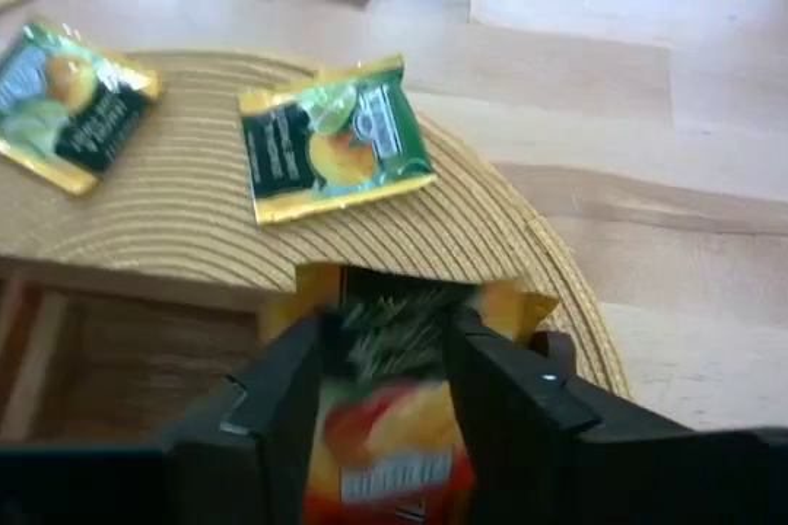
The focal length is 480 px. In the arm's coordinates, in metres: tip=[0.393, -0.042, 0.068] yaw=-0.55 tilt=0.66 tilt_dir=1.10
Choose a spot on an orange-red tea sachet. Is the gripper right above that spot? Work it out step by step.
Orange-red tea sachet: at (384, 436)
Spot straight below the gripper: (390, 346)
Offset right in the image ~ -0.001 m
Offset up in the image ~ -0.023 m
Image right, in the arm's axes = (cos(yaw), sin(yaw)) = (cos(-0.55), sin(-0.55)) = (0.853, -0.523)
Image up, in the arm's axes = (-sin(yaw), cos(yaw)) = (0.523, 0.853)
Move = offset right * image right + offset up * image up = -0.001 * (0.853, -0.523) + (-0.023) * (0.523, 0.853) = (-0.013, -0.019) m
Goal = tip + move = (0.393, -0.042) + (-0.013, -0.019) = (0.380, -0.061) m
Distance to move = sqrt((-0.013)**2 + (-0.019)**2) = 0.023 m
Lined up (within 0.02 m)? 0.023 >= 0.02, so no
